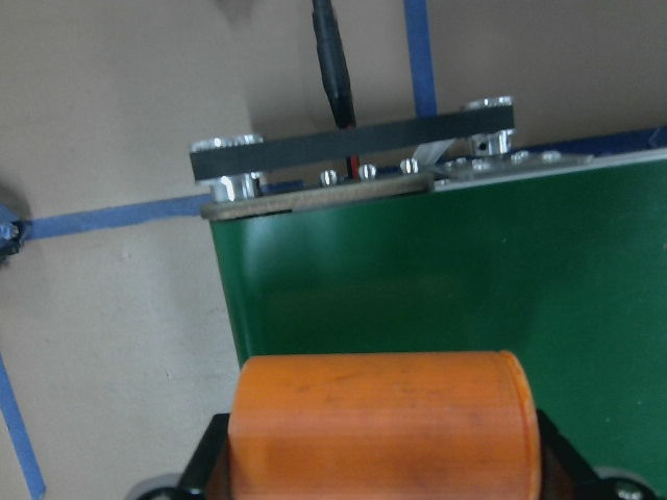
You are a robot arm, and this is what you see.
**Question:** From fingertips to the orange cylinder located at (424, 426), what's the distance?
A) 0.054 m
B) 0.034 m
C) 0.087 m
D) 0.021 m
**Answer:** B

